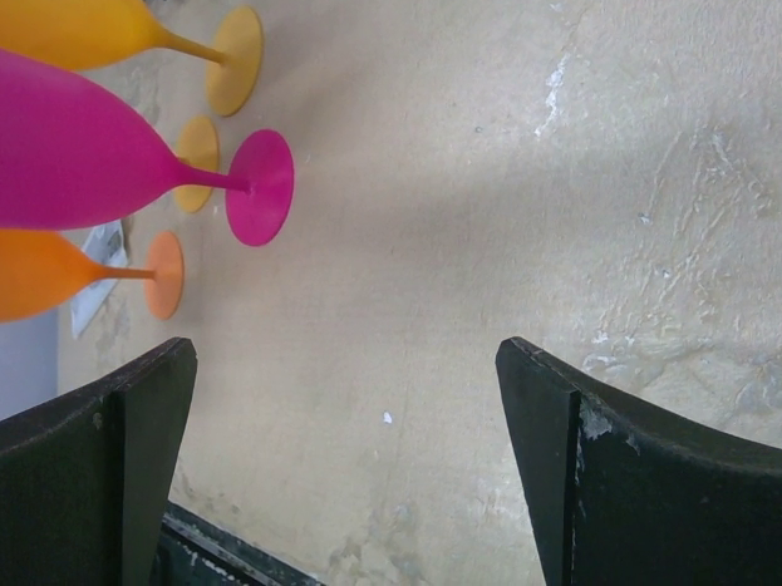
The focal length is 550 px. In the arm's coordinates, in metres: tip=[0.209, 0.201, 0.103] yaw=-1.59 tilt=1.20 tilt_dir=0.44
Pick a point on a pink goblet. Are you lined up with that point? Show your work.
Pink goblet: pixel (65, 162)
Spot straight below the gripper: (527, 347)
Offset right in the picture ≈ -0.146 m
Offset up in the picture ≈ 0.081 m
Picture right, in the arm's axes = (cos(yaw), sin(yaw)) = (cos(-1.59), sin(-1.59)) = (-0.019, -1.000)
Picture up, in the arm's axes = (-sin(yaw), cos(yaw)) = (1.000, -0.019)
Move = offset right * picture right + offset up * picture up = -0.146 * (-0.019, -1.000) + 0.081 * (1.000, -0.019) = (0.084, 0.144) m
New position = tip + move = (0.209, 0.201) + (0.084, 0.144) = (0.293, 0.345) m
Distance to move = sqrt(0.084^2 + 0.144^2) = 0.167 m
Lined up (within 0.02 m)? 0.167 >= 0.02, so no
